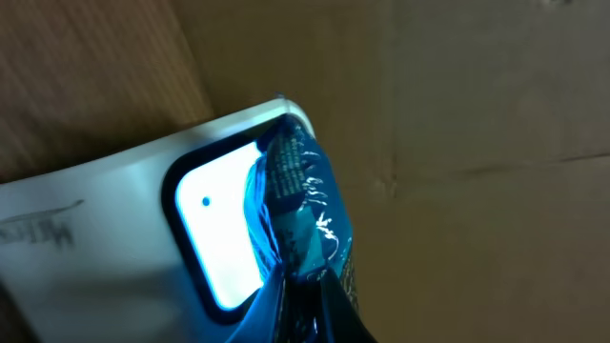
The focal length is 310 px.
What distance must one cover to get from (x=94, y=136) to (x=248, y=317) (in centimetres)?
13.8

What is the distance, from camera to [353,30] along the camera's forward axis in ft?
0.664

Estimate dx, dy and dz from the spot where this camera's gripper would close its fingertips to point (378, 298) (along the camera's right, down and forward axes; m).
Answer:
(0.077, 0.094, 0.212)

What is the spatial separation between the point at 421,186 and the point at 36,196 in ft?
0.748

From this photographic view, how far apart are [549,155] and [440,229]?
0.091 m

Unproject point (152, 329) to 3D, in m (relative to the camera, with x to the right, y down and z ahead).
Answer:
(-0.054, 0.058, 0.111)

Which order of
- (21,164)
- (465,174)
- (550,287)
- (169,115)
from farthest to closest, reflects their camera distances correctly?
(550,287), (465,174), (169,115), (21,164)

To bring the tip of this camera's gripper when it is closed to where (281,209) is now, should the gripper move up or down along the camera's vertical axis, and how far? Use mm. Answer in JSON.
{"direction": "up", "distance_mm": 24}

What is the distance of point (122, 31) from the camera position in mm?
178

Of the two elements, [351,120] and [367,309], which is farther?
[367,309]

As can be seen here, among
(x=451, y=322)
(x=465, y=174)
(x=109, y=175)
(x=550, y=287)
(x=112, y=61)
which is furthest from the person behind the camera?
(x=451, y=322)

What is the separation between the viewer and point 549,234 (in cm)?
22.9

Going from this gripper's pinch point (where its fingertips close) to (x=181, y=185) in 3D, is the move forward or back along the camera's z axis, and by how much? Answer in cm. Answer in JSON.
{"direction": "forward", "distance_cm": 1.8}

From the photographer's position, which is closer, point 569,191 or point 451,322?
point 569,191

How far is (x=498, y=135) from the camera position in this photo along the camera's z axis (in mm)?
208

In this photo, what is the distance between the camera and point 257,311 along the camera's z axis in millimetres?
66

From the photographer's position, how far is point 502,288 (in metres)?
0.263

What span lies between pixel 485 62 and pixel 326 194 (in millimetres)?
162

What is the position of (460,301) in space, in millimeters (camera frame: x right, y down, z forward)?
(146, 121, 282)

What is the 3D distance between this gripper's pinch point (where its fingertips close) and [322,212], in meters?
0.023

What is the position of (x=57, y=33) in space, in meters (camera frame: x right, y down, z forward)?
(-0.116, -0.064, 0.145)

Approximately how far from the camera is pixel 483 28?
18.3 centimetres

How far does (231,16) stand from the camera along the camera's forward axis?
0.714 feet

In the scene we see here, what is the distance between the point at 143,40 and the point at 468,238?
277 millimetres

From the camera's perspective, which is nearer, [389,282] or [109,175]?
[109,175]

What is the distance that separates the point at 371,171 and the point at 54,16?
213mm

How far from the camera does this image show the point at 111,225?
0.322 ft
